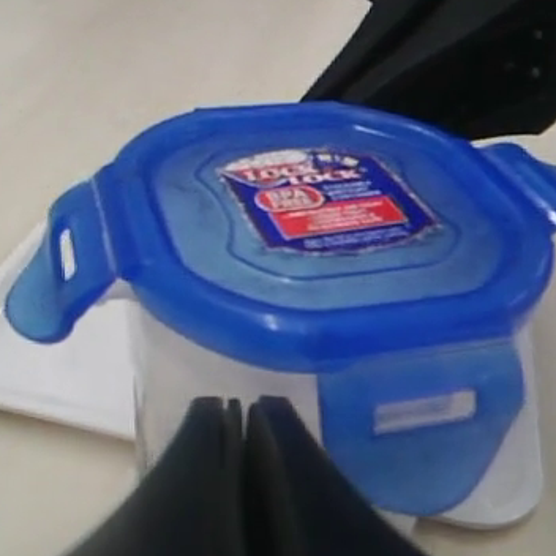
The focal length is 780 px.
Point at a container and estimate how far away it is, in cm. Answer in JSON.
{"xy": [337, 258], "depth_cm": 13.1}
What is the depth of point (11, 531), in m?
0.274
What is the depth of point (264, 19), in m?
0.709
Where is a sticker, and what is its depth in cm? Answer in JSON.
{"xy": [311, 199], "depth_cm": 14.6}
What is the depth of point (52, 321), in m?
0.133
